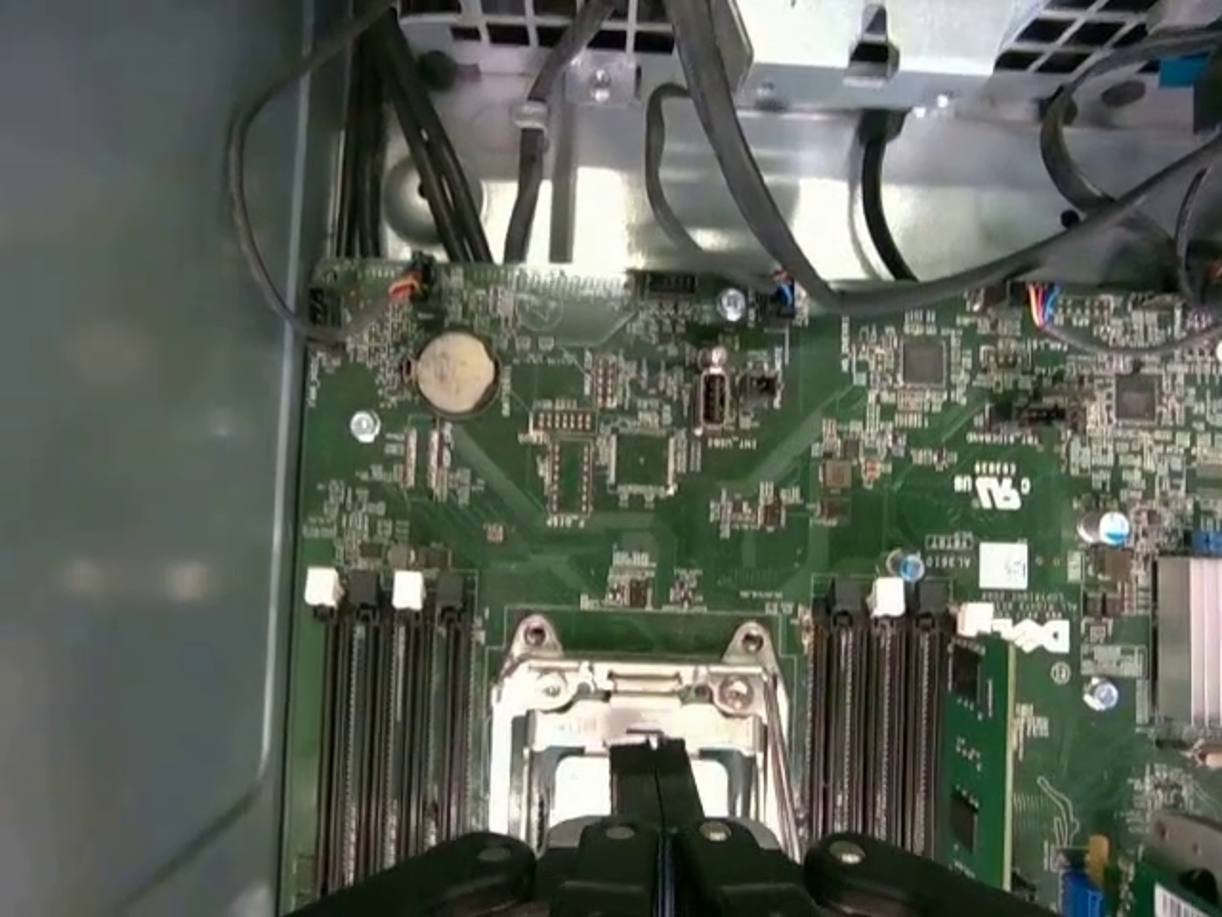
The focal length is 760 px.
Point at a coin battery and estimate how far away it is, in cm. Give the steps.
Pixel: (461, 373)
Edges: (427, 344), (486, 403)
Apparent span = sqrt((486 - 427)**2 + (403 - 344)**2) = 83 px
Actual span ~ 2.1 cm
Depth = focal length * actual span / apparent span = 760 * 2.1 / 83 = 19.2 cm
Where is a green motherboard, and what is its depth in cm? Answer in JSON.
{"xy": [631, 480], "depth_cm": 19.8}
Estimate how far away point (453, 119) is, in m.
0.219
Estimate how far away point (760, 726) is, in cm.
19.1
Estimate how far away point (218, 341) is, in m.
0.156
